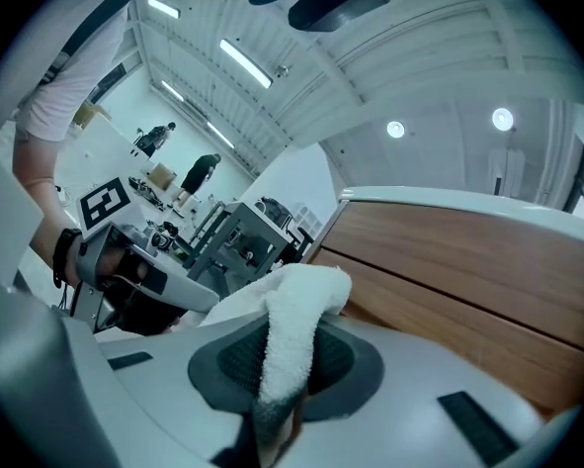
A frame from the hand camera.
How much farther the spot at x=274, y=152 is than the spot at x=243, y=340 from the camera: 4.2 meters.
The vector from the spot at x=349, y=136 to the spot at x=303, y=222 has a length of 4.2 meters.
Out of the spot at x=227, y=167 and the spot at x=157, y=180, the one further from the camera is the spot at x=227, y=167.
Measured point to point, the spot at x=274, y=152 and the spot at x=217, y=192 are 2.6 meters apart.
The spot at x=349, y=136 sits 5.2 meters from the camera.
